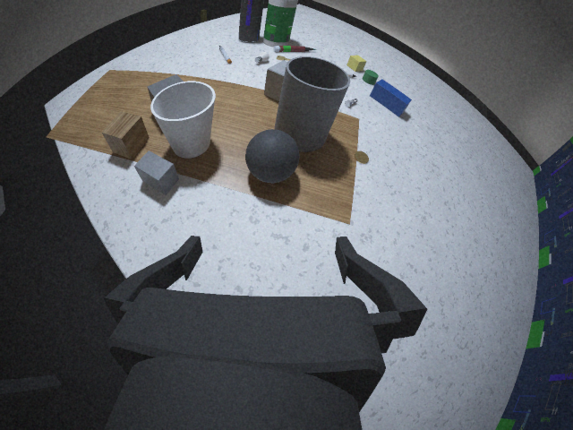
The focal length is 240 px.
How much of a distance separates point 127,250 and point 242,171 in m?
0.179

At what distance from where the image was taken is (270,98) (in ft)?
1.284

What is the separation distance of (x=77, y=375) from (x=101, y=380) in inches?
6.78

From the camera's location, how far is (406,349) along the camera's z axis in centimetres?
24.2

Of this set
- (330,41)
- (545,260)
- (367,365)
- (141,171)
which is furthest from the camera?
(330,41)

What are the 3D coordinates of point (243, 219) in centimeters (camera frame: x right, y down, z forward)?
(-5.2, 0.6, 28.4)

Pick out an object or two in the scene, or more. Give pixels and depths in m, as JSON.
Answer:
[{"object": "bolt", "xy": [350, 102], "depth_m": 0.407}, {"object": "mug", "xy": [310, 102], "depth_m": 0.263}, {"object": "coin", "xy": [362, 157], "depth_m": 0.360}, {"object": "cup", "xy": [183, 105], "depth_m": 0.289}, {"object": "cube", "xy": [125, 134], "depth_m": 0.258}, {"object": "ball", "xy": [272, 156], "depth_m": 0.258}]

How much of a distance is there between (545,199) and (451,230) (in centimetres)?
53.2

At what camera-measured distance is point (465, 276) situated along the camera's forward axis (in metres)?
0.301

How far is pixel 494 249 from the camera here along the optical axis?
13.32 inches

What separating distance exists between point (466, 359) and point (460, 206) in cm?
26.7

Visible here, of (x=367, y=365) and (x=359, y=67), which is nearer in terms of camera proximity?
(x=367, y=365)

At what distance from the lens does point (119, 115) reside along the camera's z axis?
270mm

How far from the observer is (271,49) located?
0.482 m

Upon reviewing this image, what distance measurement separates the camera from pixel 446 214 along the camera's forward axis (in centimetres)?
34.7

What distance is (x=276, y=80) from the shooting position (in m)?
0.353

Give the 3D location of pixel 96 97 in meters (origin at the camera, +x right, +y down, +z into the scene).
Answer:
(-0.390, -0.241, 0.341)

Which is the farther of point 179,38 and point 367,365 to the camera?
point 179,38
